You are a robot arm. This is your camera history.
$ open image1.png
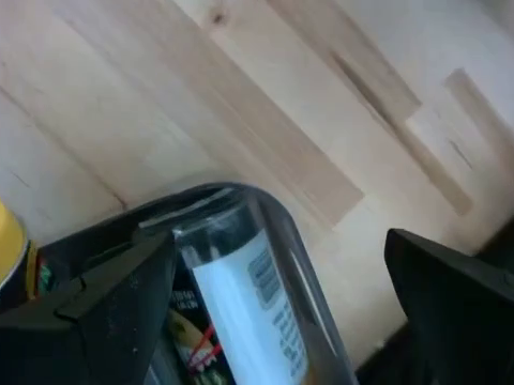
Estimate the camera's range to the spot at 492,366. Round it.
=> 7 cm
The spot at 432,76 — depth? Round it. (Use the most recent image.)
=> 19 cm
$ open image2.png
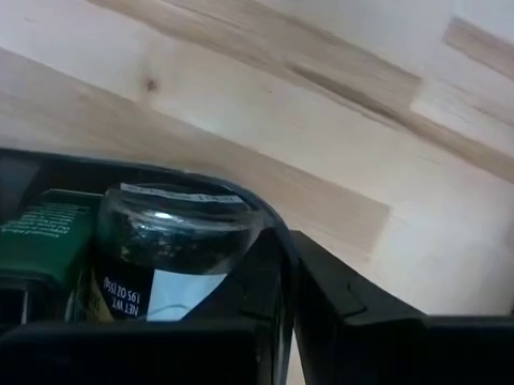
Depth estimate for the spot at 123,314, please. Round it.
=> 11 cm
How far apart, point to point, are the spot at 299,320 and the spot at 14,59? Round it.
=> 16 cm
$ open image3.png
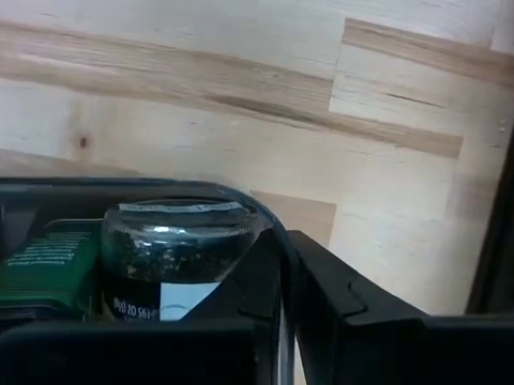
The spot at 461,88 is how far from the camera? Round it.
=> 17 cm
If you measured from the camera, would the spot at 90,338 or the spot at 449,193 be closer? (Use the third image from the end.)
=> The spot at 90,338
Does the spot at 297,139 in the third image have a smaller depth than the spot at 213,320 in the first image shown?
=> No
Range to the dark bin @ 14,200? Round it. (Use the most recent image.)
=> 16 cm
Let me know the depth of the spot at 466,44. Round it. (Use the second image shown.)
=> 15 cm
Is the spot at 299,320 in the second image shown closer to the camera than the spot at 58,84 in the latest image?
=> Yes
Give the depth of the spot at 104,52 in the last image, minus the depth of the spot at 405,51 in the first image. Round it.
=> -3 cm
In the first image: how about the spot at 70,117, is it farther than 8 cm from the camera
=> Yes
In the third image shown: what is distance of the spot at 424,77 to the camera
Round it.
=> 17 cm
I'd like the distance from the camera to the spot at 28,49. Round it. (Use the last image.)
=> 15 cm
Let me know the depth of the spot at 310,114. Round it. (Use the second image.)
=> 16 cm
